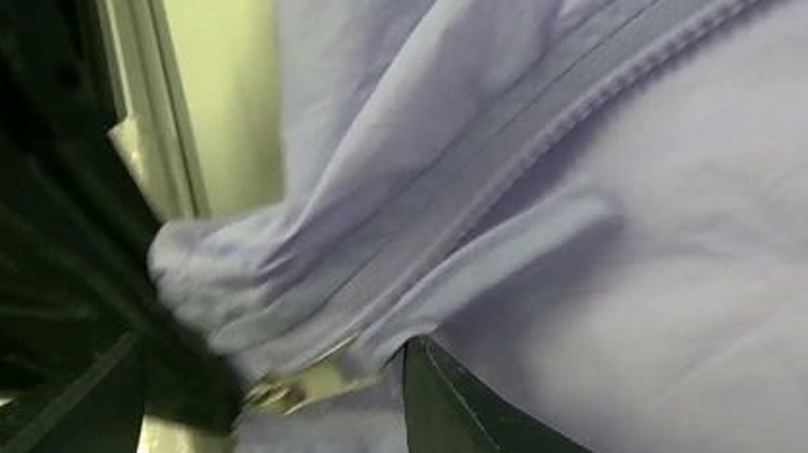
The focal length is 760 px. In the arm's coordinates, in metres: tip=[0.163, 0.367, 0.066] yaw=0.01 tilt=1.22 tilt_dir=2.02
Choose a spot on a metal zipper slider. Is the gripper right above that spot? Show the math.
Metal zipper slider: at (328, 376)
Going straight down, the gripper lands at: (291, 352)
Offset right in the image ≈ 0.006 m
Offset up in the image ≈ -0.005 m
Image right, in the arm's axes = (cos(yaw), sin(yaw)) = (cos(0.01), sin(0.01)) = (1.000, 0.010)
Image up, in the arm's axes = (-sin(yaw), cos(yaw)) = (-0.010, 1.000)
Move = offset right * image right + offset up * image up = 0.006 * (1.000, 0.010) + (-0.005) * (-0.010, 1.000) = (0.006, -0.005) m
Goal = tip + move = (0.163, 0.367) + (0.006, -0.005) = (0.169, 0.362) m
Distance to move = sqrt(0.006^2 + (-0.005)^2) = 0.008 m
Lined up (within 0.02 m)? 0.008 < 0.02, so yes
